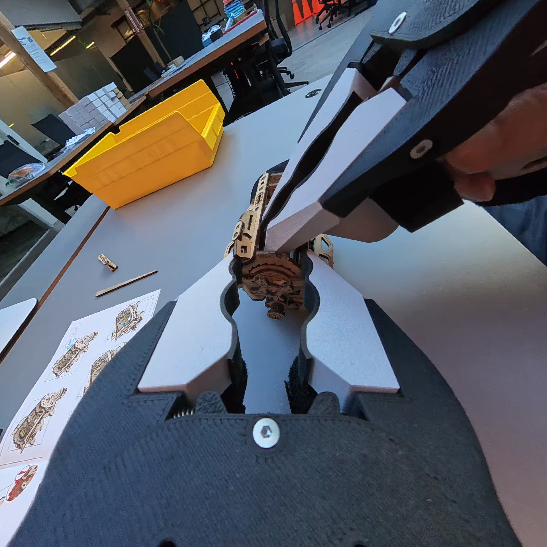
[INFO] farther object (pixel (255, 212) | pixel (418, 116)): Pixel (255, 212)
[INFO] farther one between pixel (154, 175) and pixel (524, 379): Pixel (154, 175)
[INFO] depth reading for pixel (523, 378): 0.113 metres
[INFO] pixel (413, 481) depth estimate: 0.043 metres
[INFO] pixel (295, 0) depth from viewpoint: 4.969 metres
